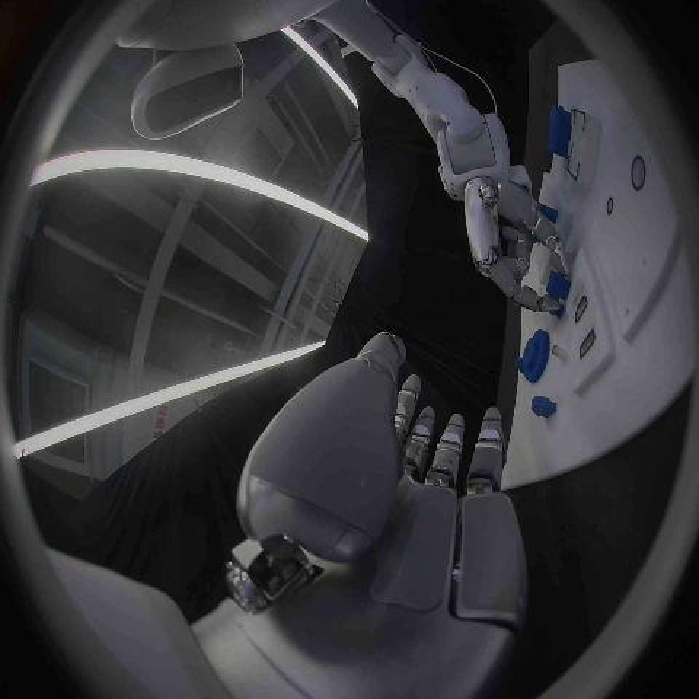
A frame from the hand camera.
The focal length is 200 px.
Q1. Compute the depth of the spot at pixel (175, 313) in camera coordinates.
A1. 5.1 ft

Q2. Quick sanity check: the spot at pixel (469, 369) more than 6 ft out from the camera? Reply YES or NO.
A2. NO

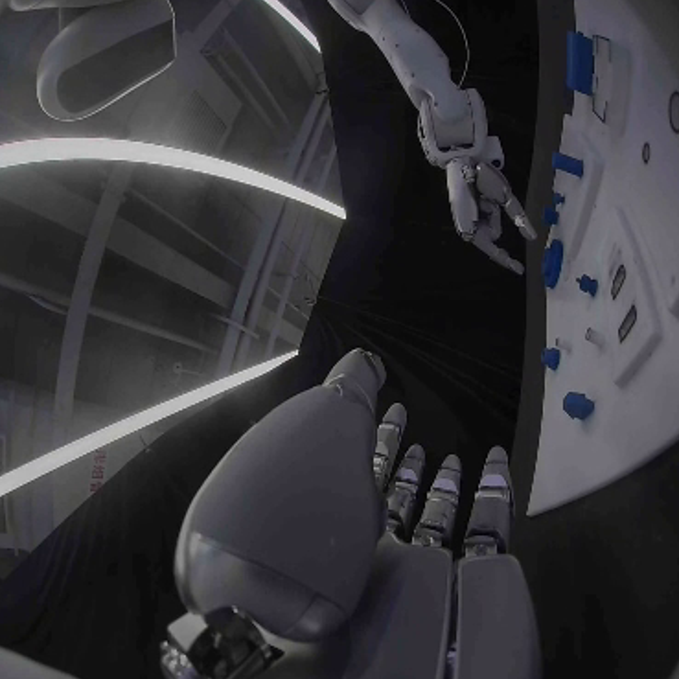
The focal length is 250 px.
Q3. Compute the depth of the spot at pixel (258, 278) in camera coordinates.
A3. 8.0 ft

Q4. Quick sanity check: the spot at pixel (249, 311) more than 14 ft out from the camera? Reply YES or NO.
A4. NO

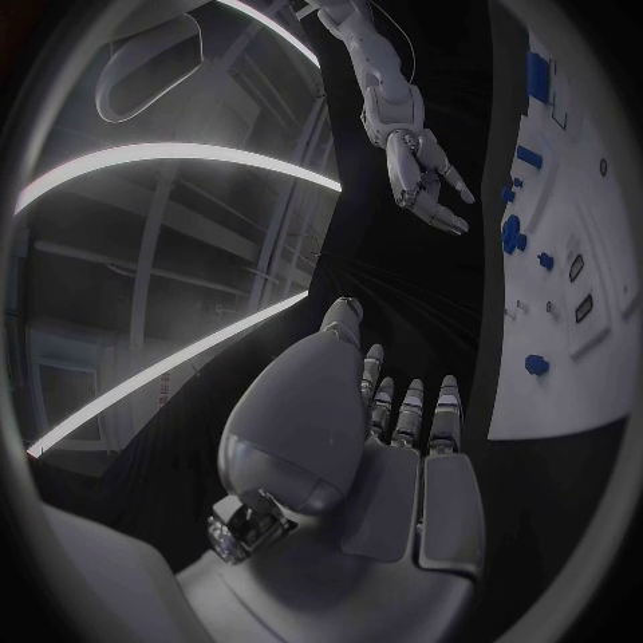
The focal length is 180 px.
Q5. Compute the depth of the spot at pixel (456, 362) in camera coordinates.
A5. 2.5 ft

Q6. Quick sanity check: the spot at pixel (474, 456) more than 0.3 ft out from the camera? Reply YES or NO.
A6. YES

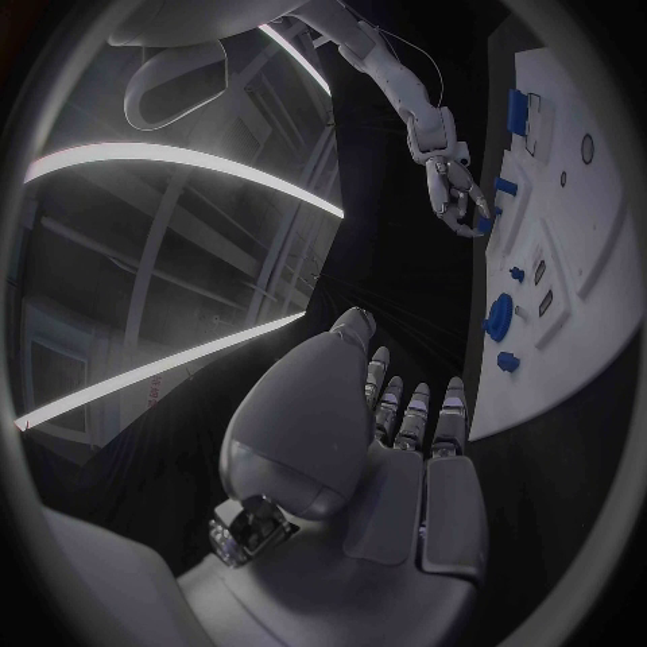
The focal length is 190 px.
Q7. Compute the depth of the spot at pixel (438, 310) in camera coordinates.
A7. 3.4 ft

Q8. Quick sanity check: the spot at pixel (433, 303) more than 2 ft out from the camera? Reply YES or NO.
A8. YES

